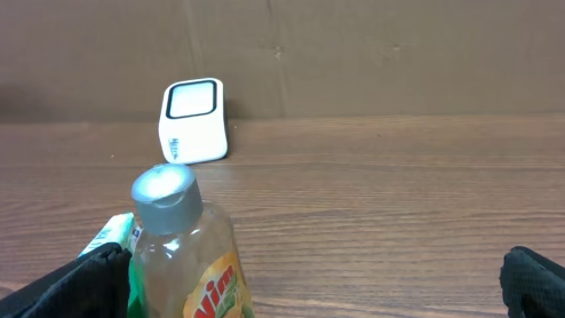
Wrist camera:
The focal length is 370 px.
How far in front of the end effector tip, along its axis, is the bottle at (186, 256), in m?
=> 0.072 m.
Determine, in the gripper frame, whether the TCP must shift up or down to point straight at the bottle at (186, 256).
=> Down.
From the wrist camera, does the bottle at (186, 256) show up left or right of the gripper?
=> Left.
